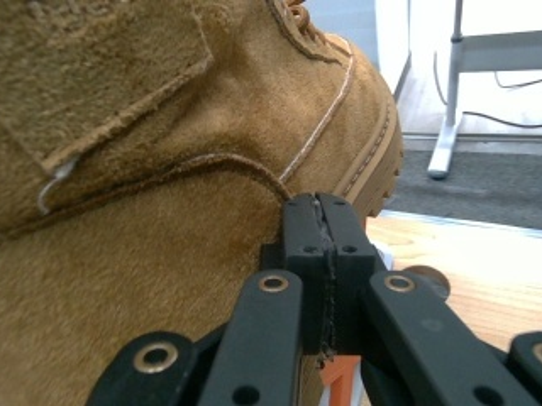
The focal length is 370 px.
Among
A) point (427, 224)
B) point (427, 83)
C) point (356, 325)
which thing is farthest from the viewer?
point (427, 83)

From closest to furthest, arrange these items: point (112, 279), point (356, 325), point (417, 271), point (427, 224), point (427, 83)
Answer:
point (356, 325) < point (112, 279) < point (417, 271) < point (427, 224) < point (427, 83)

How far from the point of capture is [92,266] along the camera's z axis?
100mm

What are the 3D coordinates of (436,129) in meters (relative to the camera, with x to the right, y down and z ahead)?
(0.733, -0.327, 1.606)

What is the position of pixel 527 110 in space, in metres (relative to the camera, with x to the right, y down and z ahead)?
(1.115, -0.402, 1.554)

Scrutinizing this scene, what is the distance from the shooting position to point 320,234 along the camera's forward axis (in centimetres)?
8.9

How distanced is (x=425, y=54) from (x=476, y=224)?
136.8 cm

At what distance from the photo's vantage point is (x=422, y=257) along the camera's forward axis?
1.200 feet

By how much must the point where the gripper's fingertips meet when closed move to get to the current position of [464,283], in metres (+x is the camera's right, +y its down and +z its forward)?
(0.166, 0.068, 0.221)

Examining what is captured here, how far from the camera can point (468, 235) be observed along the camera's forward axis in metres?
0.373

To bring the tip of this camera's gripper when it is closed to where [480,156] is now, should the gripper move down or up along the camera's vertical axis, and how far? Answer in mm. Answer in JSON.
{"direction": "up", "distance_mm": 189}

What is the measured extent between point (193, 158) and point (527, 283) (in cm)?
33.6

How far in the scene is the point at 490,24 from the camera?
1.427 metres

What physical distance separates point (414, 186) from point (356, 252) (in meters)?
1.391

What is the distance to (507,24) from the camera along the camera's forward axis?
1.421 meters

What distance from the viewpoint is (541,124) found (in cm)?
147.0

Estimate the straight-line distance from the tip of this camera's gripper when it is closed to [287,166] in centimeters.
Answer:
2.2

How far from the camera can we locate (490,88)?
174.9cm

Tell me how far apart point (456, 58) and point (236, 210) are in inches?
61.73

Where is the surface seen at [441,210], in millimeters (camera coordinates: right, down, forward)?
(586, 26, 1248)

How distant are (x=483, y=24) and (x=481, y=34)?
150mm

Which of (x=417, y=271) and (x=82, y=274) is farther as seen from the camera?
(x=417, y=271)

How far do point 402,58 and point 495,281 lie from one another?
1826 mm

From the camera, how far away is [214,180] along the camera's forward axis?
114 mm

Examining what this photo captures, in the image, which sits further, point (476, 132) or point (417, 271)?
point (476, 132)

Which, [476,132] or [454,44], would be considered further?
[476,132]

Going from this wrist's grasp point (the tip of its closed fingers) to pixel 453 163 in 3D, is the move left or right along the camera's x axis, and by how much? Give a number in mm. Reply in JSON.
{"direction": "right", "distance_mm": 701}
